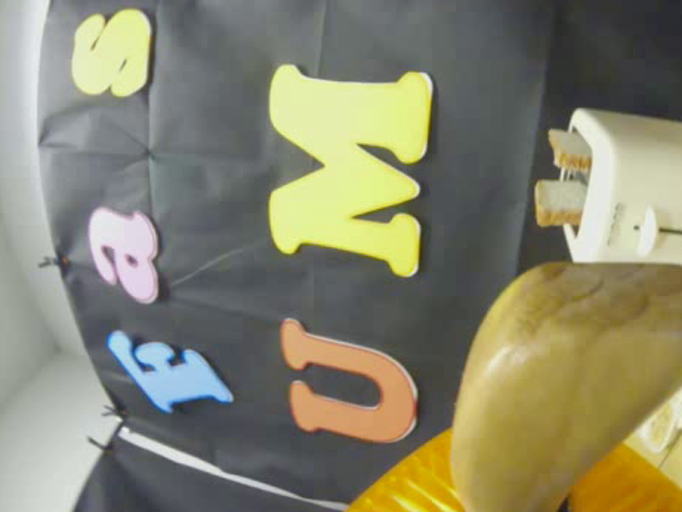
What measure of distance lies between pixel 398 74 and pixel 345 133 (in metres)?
0.142

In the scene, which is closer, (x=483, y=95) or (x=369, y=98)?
(x=483, y=95)

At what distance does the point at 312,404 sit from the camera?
99.2cm

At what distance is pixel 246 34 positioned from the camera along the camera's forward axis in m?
0.768

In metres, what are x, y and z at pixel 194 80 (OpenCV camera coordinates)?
(-0.316, -0.370, 0.854)

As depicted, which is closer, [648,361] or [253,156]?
[648,361]

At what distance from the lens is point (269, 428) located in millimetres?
1071

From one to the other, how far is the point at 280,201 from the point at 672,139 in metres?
0.688

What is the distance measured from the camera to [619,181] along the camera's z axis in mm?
283

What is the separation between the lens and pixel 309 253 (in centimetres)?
87.0

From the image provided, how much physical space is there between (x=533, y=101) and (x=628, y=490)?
2.056ft

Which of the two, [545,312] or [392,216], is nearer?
[545,312]

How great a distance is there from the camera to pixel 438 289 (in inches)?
30.80

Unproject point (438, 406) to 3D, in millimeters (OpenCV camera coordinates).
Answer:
(174, 338, 882)

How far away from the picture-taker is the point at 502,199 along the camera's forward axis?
0.671 m

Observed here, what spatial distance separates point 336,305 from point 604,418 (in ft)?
2.709

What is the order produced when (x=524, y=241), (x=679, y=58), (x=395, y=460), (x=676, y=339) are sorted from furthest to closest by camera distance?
1. (x=395, y=460)
2. (x=524, y=241)
3. (x=679, y=58)
4. (x=676, y=339)

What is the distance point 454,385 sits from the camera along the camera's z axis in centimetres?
84.8

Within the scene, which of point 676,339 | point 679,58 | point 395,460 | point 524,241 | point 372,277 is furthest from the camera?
point 395,460

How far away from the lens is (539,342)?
6.5cm

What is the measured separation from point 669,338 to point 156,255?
1.079 metres

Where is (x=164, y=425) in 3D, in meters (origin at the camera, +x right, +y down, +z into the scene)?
(-0.554, 0.543, 1.242)

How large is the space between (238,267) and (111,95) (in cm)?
55.8
